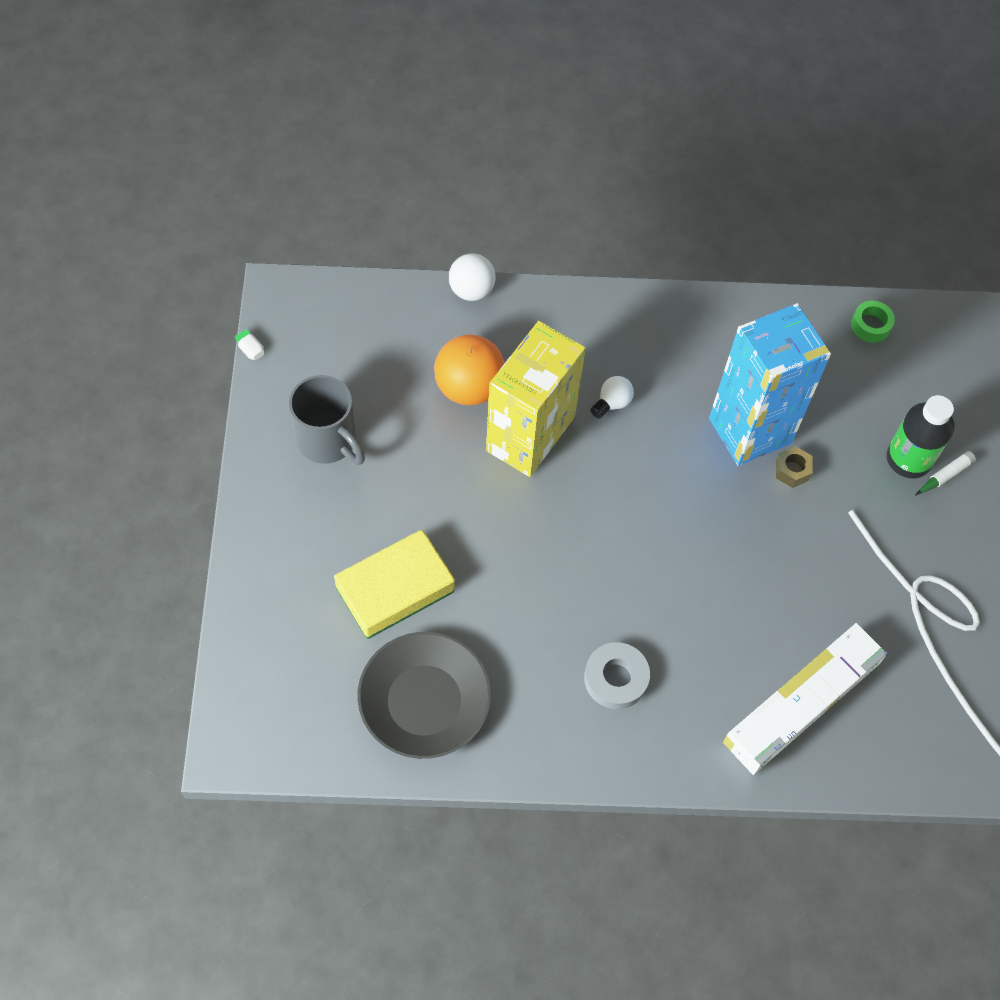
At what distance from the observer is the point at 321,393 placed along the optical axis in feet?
5.536

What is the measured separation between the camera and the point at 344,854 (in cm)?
244.1

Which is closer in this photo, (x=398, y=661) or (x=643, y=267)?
(x=398, y=661)

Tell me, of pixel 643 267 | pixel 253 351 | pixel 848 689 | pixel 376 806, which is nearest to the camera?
pixel 848 689

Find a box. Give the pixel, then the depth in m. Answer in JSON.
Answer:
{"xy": [534, 398], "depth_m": 1.568}

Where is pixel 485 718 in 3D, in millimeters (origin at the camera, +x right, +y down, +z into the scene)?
(-15, 229, 1545)

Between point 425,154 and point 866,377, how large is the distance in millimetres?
1562

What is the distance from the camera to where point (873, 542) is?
65.74 inches

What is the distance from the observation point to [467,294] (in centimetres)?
177.1

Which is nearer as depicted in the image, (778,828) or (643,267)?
(778,828)

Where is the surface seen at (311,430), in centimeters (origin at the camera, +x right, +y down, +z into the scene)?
(-20.9, -7.7, 163.1)

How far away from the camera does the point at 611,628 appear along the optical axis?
162.0 cm

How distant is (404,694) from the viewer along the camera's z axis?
1.574m

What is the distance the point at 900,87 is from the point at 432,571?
2.114 meters

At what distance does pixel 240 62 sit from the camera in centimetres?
319.2

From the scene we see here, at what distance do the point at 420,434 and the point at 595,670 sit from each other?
0.354 meters

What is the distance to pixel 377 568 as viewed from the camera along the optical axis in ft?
5.268

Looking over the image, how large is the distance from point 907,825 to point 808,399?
1.139 m
